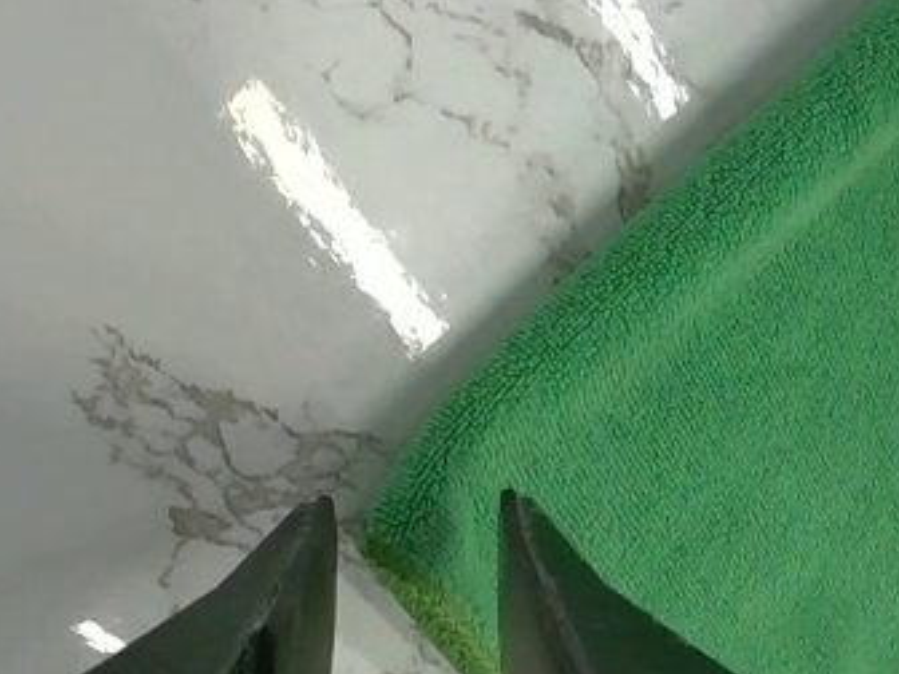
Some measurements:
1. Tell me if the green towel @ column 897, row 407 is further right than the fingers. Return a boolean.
True
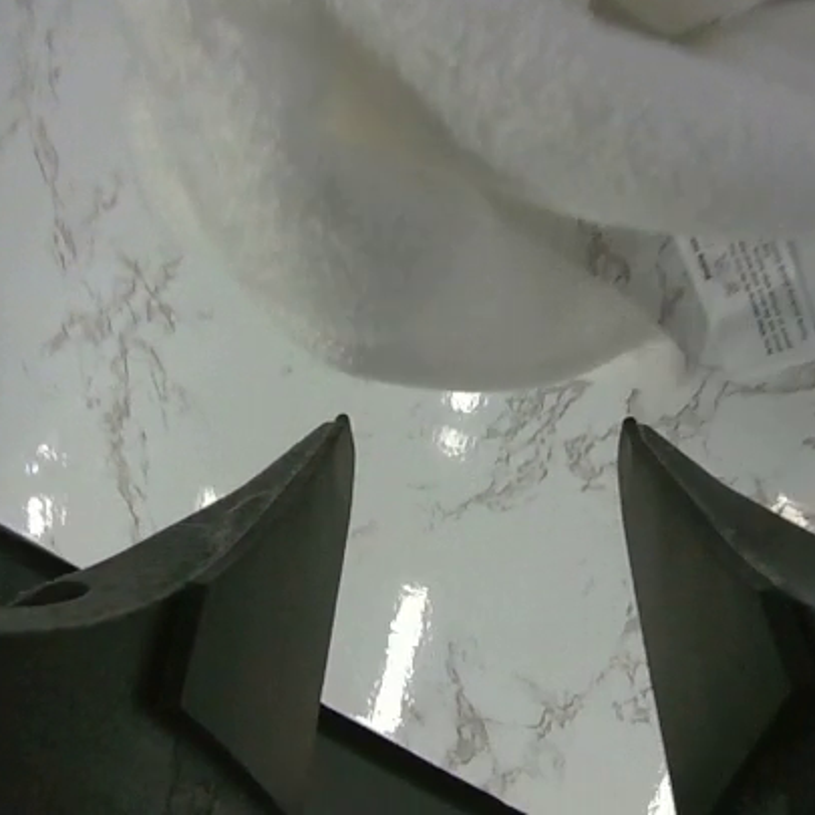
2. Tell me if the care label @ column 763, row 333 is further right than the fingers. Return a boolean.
True
